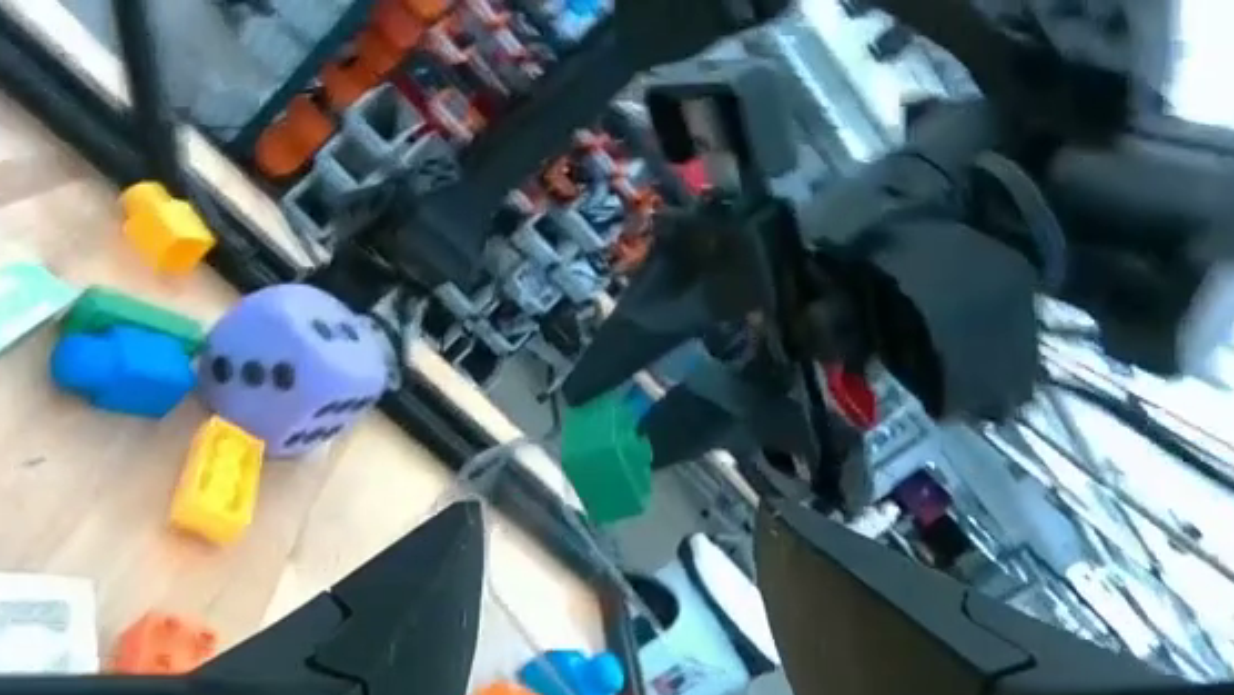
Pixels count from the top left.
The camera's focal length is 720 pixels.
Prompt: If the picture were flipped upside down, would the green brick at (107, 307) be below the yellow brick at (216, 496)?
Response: Yes

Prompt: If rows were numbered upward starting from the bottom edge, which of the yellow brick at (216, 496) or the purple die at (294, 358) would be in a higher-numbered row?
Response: The purple die

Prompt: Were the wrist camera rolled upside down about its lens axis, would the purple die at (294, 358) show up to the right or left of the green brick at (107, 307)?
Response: Left

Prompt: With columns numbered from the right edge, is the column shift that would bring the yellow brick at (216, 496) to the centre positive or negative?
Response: Negative

